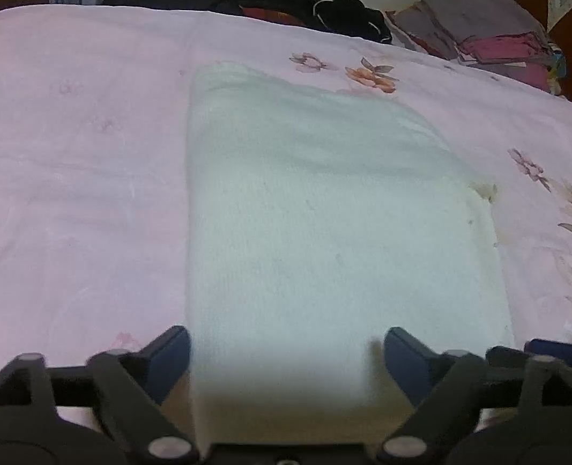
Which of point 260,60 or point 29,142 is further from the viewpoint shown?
point 260,60

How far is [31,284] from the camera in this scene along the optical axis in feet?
0.563

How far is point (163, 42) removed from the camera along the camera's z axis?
0.379 meters

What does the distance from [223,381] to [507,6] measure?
1892 millimetres

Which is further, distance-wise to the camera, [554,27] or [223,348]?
[554,27]

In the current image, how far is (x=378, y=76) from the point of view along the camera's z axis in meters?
0.414

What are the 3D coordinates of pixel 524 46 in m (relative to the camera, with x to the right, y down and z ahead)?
(0.944, -0.743, 1.248)

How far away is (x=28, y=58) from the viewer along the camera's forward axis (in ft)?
1.041

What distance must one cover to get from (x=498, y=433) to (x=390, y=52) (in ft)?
1.746

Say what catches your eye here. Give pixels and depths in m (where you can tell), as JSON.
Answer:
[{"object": "pink floral bedsheet", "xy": [30, 175], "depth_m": 0.219}, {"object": "folded white garment", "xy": [326, 224]}]

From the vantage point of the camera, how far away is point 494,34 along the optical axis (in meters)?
1.271

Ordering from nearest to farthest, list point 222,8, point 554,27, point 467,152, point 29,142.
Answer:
point 29,142
point 467,152
point 222,8
point 554,27

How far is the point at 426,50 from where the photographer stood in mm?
1384

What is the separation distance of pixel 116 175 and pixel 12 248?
0.082 meters

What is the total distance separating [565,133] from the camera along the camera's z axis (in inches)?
18.54

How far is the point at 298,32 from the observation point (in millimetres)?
470

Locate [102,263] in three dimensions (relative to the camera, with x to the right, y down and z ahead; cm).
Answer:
(-9.6, 1.6, 19.1)
